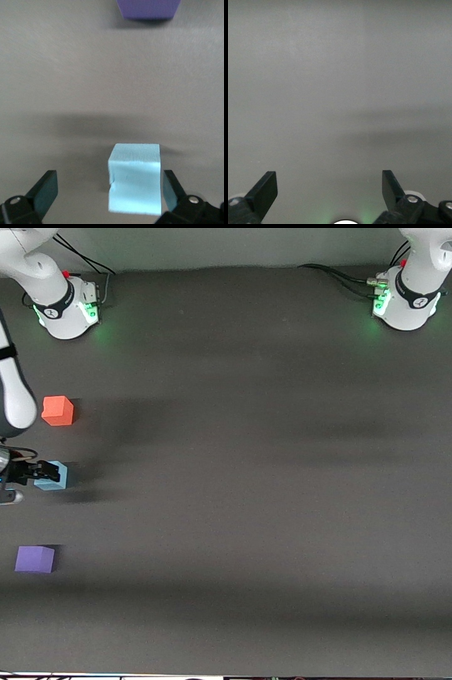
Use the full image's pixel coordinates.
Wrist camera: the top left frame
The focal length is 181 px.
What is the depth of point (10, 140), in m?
0.275
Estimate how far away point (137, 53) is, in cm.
22.6
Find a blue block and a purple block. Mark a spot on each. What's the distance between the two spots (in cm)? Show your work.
Blue block: at (135, 183), depth ≈ 18.8 cm
Purple block: at (148, 8), depth ≈ 18.7 cm
Gap in the image plane ≈ 18.3 cm
Depth gap = 18.8 - 18.7 = 0.1 cm
Straight-line distance = √(gap in the image plane² + depth gap²) = √(18.3² + 0.1²) = 18.3 cm
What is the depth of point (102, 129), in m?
0.250
